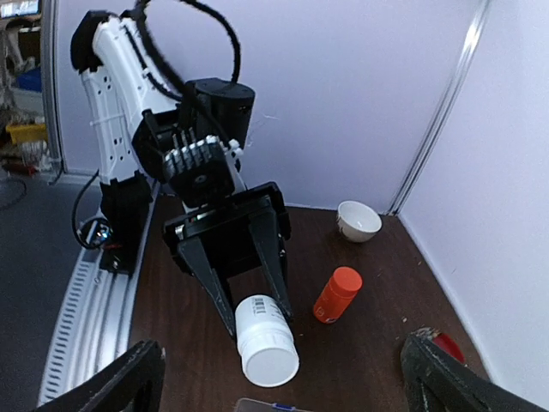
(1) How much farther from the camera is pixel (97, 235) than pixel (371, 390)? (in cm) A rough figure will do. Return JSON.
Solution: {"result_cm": 12}
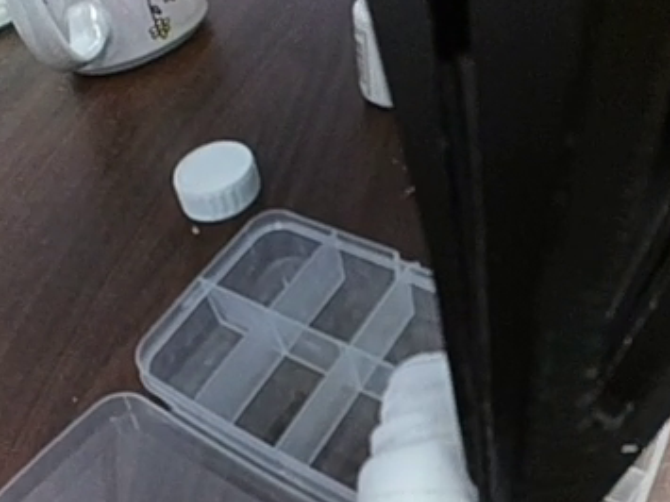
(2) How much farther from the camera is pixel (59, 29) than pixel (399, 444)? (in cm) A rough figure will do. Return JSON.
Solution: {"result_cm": 16}
